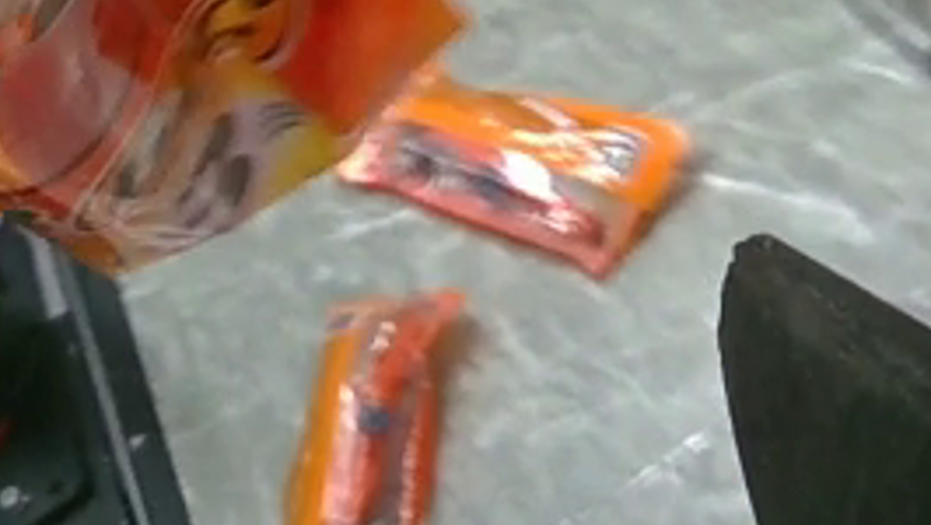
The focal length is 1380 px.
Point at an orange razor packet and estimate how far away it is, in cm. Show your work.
Position in the image: (358, 498)
Endpoints: (288, 488), (427, 509)
Apparent size = sqrt((427 - 288)**2 + (509 - 488)**2) = 141 px
Real size ~ 5.8 cm
Distance from the camera = focal length * real size / apparent size = 1380 * 5.8 / 141 = 56.8 cm
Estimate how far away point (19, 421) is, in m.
0.693
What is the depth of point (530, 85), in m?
0.680
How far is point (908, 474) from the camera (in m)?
0.095
